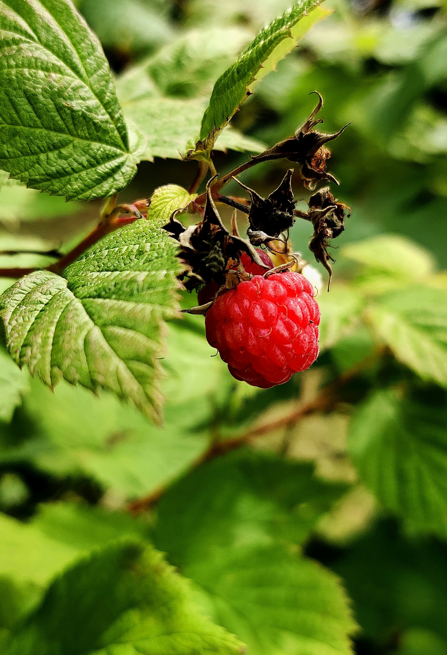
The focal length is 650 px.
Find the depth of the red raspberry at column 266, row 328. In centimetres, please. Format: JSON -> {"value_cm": 9.5}
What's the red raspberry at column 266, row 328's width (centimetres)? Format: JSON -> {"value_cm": 1.6}
